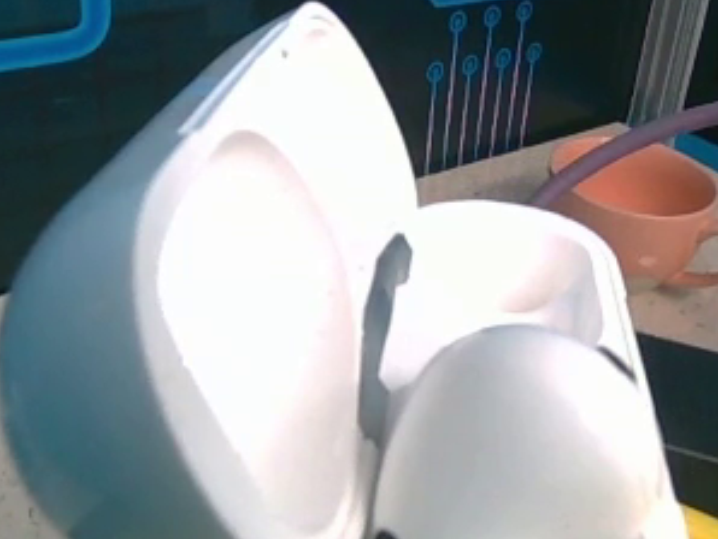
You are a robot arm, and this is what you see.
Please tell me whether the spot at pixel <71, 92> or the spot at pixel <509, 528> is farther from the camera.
the spot at pixel <71, 92>

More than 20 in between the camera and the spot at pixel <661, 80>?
yes

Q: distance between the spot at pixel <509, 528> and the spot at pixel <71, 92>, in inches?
approx. 22 in

